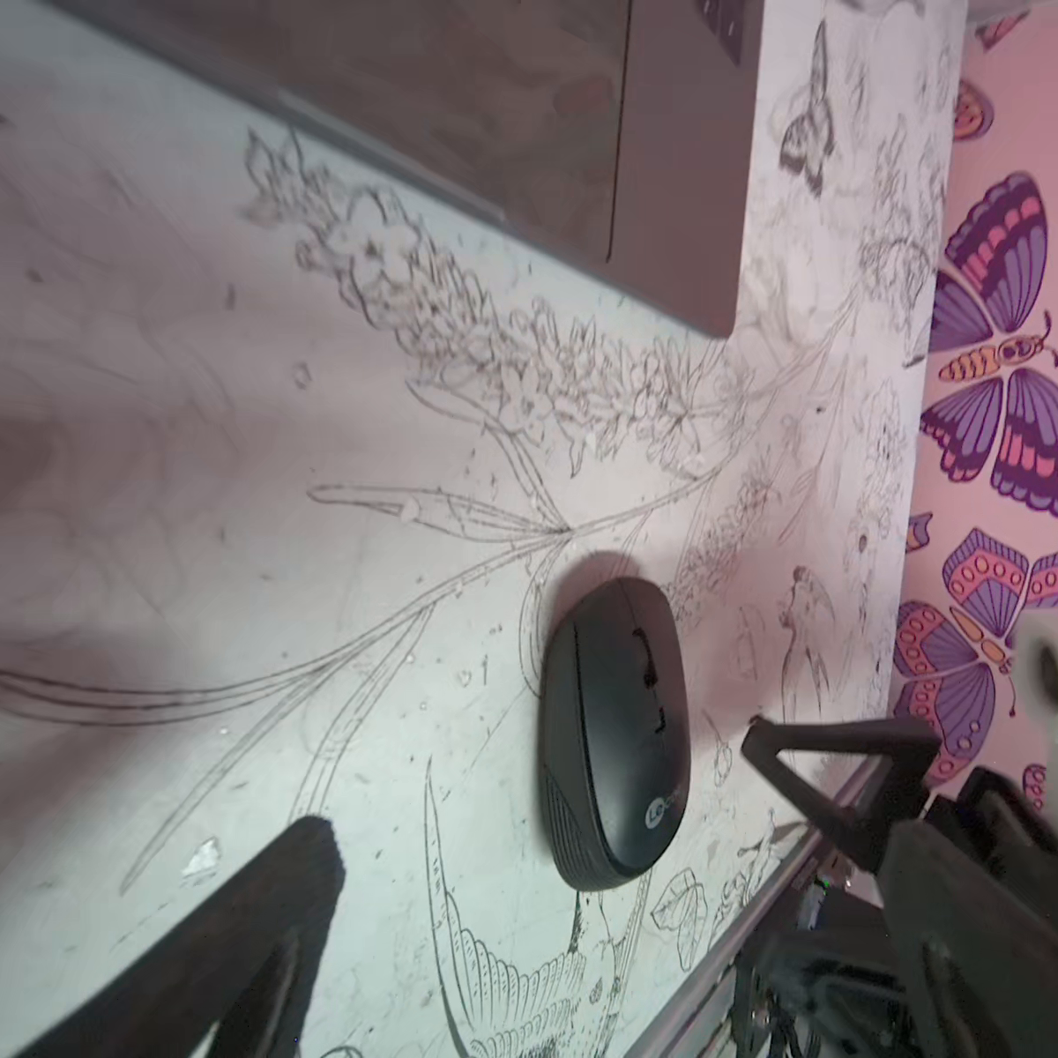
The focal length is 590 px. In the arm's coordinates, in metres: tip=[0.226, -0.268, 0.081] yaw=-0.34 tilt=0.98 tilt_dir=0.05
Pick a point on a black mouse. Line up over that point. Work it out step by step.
Black mouse: pixel (612, 699)
Spot straight below the gripper: (362, 721)
Offset right in the picture ≈ 0.066 m
Offset up in the picture ≈ -0.013 m (measured in the arm's xy plane; from this camera angle, the point appears above the landing spot)
Picture right, in the arm's axes = (cos(yaw), sin(yaw)) = (cos(-0.34), sin(-0.34)) = (0.943, -0.333)
Picture up, in the arm's axes = (-sin(yaw), cos(yaw)) = (0.333, 0.943)
Move = offset right * picture right + offset up * picture up = 0.066 * (0.943, -0.333) + (-0.013) * (0.333, 0.943) = (0.058, -0.034) m
Target = tip + move = (0.226, -0.268) + (0.058, -0.034) = (0.284, -0.302) m
Length of the move = sqrt(0.058^2 + (-0.034)^2) = 0.067 m
Lined up already (within 0.02 m)? 0.067 >= 0.02, so no
